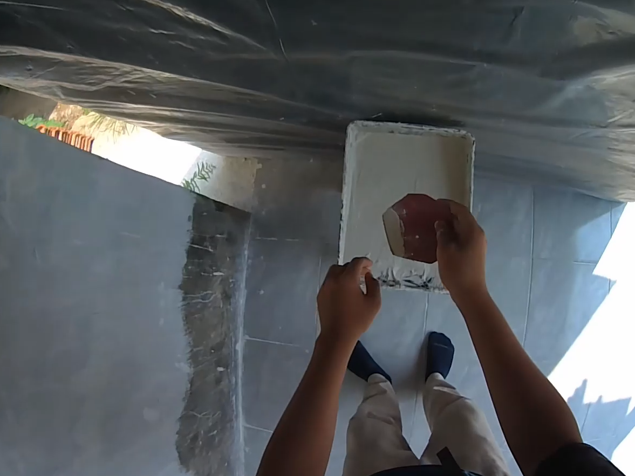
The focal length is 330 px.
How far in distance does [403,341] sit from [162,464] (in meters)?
0.90

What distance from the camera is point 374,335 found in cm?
114.5

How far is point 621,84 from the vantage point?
26.0 cm

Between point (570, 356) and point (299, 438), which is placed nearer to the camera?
point (299, 438)

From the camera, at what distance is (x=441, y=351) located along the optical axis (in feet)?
3.46

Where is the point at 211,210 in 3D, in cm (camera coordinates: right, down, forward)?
(-33.1, -8.6, 99.2)

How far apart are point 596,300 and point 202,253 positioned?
1.44m

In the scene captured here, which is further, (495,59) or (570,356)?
(570,356)

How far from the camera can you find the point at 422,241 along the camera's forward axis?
0.43 meters

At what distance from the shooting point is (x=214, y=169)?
1343mm

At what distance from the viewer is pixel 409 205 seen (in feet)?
1.42

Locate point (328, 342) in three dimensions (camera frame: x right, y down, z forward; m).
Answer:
(0.013, 0.132, 0.405)

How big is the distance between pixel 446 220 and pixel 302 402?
293 mm

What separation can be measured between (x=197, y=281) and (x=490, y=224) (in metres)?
1.02

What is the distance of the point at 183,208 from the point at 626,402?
189.5 centimetres

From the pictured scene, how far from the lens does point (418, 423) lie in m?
1.06

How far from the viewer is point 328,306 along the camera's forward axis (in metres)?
0.44

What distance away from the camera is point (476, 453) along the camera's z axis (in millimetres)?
464

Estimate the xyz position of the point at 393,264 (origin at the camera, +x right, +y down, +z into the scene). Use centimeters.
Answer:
(16.1, 5.7, 69.3)

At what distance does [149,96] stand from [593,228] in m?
1.48
